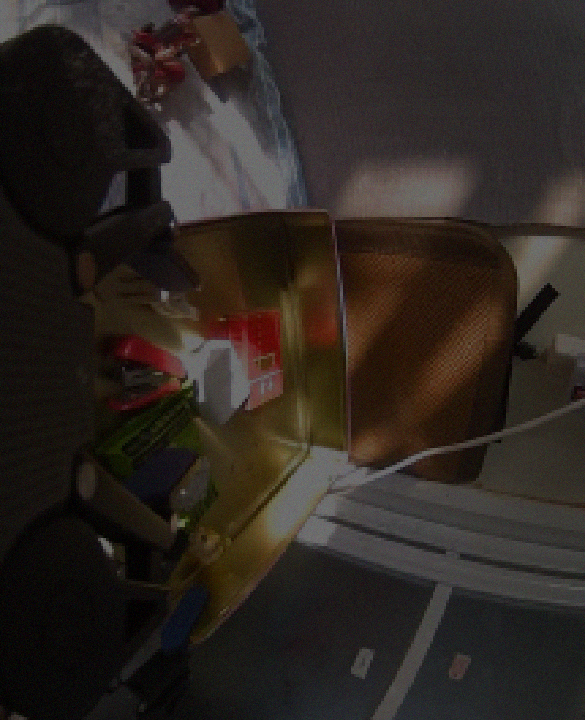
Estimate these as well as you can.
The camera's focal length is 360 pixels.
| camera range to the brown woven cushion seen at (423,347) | 14.7 inches |
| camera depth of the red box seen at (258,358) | 12.9 inches |
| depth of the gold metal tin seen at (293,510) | 14.8 inches |
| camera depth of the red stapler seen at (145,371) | 8.7 inches |
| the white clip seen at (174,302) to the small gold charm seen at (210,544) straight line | 8.3 inches |
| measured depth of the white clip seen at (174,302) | 9.9 inches |
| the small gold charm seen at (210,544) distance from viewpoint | 11.1 inches |
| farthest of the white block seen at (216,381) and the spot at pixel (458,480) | the spot at pixel (458,480) |
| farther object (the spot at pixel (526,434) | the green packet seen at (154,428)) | the spot at pixel (526,434) |
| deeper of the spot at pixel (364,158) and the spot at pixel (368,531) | the spot at pixel (368,531) |
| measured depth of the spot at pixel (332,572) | 16.6 inches |
